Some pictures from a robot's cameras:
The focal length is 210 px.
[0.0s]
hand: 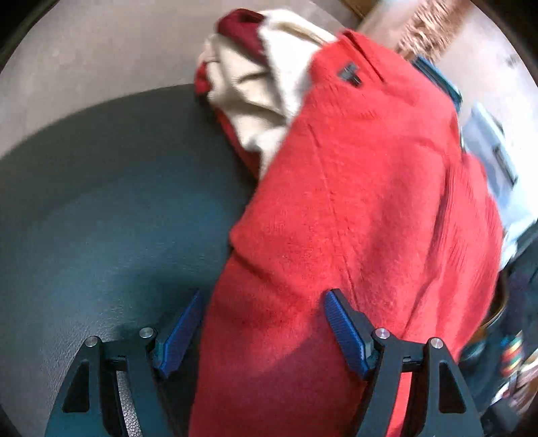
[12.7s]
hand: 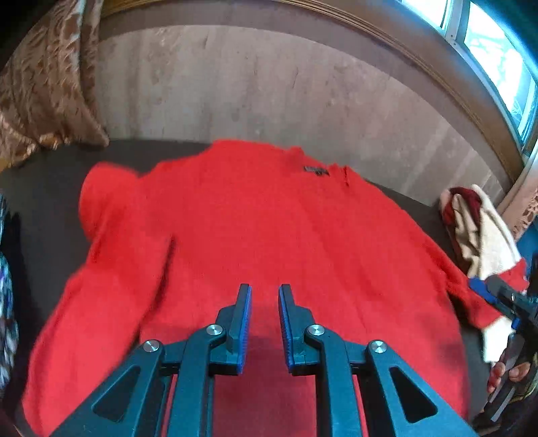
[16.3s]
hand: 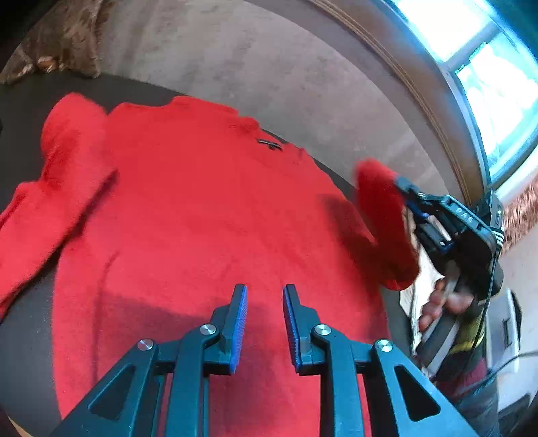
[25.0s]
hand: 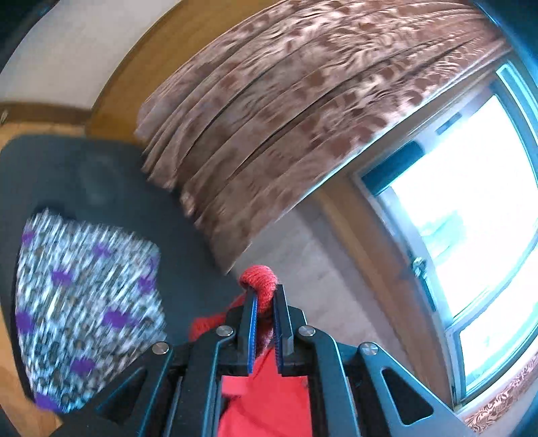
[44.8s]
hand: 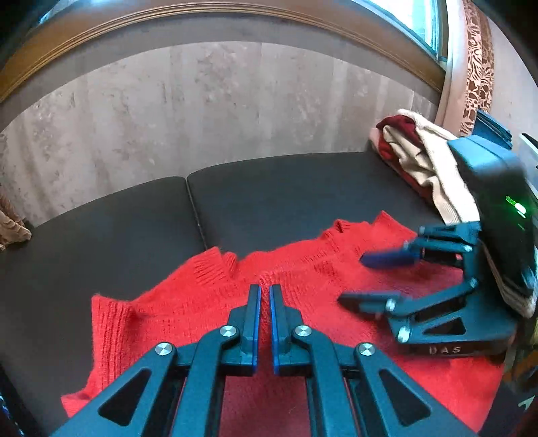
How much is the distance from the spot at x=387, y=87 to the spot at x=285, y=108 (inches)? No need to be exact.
around 13 in

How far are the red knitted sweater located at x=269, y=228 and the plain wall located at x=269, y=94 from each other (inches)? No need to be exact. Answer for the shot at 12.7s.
around 10 in

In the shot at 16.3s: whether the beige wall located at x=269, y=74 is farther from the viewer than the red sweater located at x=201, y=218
yep

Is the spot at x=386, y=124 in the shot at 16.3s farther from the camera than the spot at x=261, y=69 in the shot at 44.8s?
yep

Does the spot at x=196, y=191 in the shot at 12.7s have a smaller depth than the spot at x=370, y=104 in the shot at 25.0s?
yep

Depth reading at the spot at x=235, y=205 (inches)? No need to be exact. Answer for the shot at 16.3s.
around 9 in

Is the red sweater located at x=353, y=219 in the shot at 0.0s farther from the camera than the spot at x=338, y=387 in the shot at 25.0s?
yep

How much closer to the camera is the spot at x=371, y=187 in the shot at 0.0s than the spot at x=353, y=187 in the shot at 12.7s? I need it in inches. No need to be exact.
7 in

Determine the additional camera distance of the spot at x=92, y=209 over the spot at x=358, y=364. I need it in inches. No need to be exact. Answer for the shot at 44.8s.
around 8 in

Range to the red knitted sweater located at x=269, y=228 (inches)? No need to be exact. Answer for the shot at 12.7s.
around 9 in

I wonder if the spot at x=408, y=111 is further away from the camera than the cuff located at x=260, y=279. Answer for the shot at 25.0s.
yep

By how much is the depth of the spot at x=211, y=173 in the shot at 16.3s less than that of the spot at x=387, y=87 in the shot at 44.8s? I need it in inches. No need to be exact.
7 in

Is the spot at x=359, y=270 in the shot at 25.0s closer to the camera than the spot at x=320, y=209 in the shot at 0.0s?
nope

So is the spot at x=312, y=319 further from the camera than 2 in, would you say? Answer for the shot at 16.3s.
yep

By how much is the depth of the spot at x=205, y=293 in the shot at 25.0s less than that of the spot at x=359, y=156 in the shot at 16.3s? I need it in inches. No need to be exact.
3 in

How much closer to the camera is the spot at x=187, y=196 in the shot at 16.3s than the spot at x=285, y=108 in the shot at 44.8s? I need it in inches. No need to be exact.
7 in

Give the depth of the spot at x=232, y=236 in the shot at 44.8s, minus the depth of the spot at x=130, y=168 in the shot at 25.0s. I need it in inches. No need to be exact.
-6 in

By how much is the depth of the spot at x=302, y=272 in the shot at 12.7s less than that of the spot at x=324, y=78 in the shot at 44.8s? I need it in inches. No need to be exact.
6 in

